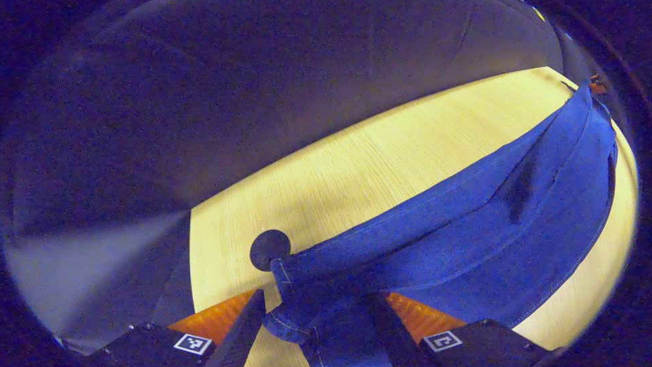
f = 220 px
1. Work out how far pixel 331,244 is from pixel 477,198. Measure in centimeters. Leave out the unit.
17.6
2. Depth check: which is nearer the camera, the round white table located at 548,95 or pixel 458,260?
not in view
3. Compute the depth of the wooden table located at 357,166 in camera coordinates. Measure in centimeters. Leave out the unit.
27.3
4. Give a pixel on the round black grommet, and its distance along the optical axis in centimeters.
270,249, 23.9 centimetres
